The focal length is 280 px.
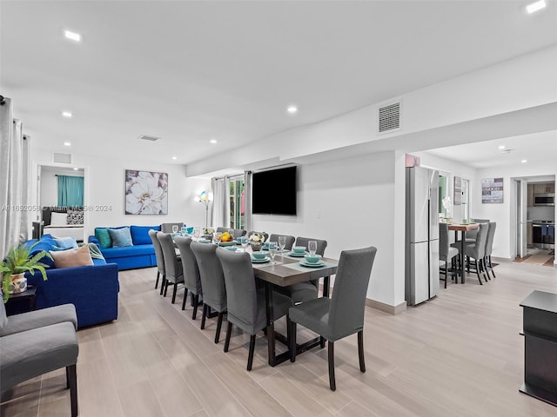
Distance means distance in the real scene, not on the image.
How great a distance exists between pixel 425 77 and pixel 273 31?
1.53 meters

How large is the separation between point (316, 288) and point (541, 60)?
9.21ft

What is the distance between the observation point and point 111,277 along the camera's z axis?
3.16 m

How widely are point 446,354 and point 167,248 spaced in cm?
340

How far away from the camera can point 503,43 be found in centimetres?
204

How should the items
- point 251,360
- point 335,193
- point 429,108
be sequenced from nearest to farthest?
point 251,360
point 429,108
point 335,193

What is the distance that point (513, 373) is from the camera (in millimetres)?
2275

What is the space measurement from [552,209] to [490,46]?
32.2 ft

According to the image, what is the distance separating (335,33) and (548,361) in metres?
2.79

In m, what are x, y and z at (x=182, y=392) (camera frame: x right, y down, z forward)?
(-0.71, 1.35, 2.04)

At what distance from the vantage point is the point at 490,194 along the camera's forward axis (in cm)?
756

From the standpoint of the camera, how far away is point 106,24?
188 centimetres

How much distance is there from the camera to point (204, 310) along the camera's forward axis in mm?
3066

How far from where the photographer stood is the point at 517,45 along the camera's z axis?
207 cm

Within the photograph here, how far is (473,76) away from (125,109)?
379cm

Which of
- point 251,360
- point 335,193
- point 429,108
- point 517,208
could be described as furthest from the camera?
point 517,208

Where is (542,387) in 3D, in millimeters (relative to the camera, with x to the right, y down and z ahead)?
(1928, 1312, 2020)

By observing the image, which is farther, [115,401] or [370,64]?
[370,64]

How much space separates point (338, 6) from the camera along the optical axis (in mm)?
1706

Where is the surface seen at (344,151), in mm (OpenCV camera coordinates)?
(906, -786, 3816)

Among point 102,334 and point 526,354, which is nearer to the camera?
point 526,354

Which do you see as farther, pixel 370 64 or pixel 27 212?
pixel 27 212

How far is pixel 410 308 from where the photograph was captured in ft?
12.4
